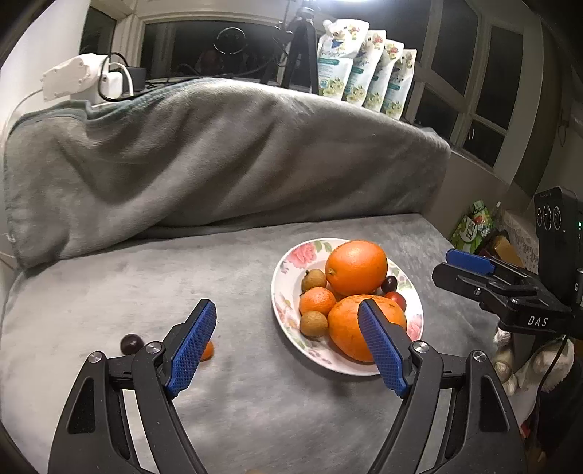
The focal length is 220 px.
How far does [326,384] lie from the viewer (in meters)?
0.174

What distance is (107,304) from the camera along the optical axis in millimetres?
182

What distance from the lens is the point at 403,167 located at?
1.208 feet

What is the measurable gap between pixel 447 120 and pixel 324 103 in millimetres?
1794

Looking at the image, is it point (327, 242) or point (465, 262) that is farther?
point (327, 242)

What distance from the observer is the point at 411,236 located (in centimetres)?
39.6

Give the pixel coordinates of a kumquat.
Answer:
(207,350)

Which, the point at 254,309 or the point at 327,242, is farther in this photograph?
the point at 327,242

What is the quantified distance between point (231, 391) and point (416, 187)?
1.593 ft

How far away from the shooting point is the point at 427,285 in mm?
298

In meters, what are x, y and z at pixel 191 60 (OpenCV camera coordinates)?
(-0.600, -1.138, 0.962)

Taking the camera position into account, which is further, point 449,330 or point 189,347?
point 449,330

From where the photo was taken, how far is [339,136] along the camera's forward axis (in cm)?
28.6

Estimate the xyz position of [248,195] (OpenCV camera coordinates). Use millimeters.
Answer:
(-50, -61, 287)

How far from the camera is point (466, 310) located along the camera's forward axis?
0.260 m

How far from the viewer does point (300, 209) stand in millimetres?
351

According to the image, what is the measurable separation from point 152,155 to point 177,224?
0.354ft

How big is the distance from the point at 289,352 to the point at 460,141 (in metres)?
2.155
